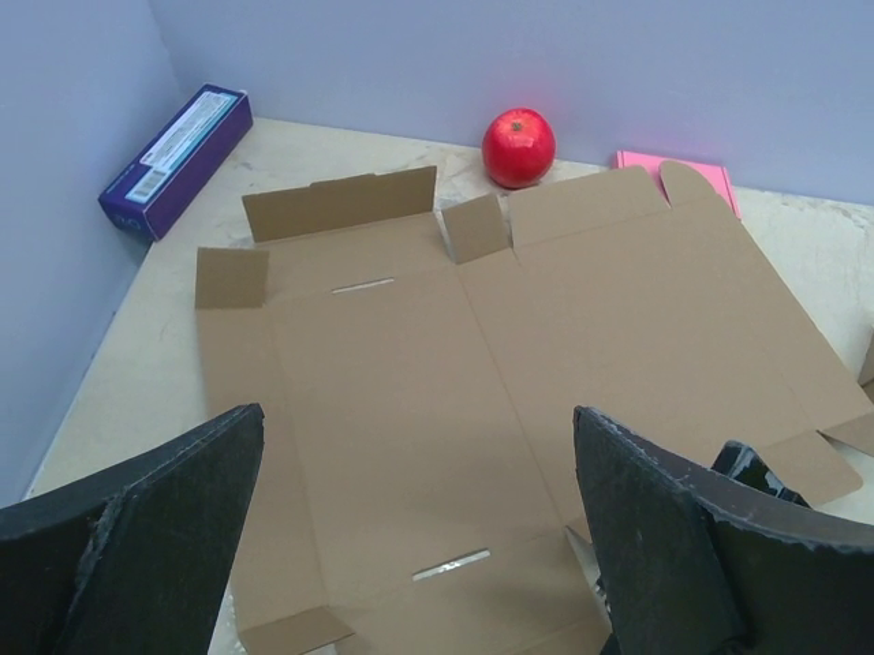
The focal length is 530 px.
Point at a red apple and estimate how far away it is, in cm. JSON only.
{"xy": [520, 139], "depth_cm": 53.3}
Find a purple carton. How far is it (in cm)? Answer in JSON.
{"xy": [144, 201], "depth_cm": 47.2}
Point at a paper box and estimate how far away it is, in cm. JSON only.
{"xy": [419, 378], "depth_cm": 45.4}
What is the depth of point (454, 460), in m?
0.421
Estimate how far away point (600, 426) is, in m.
0.125
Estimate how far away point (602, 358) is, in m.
0.483
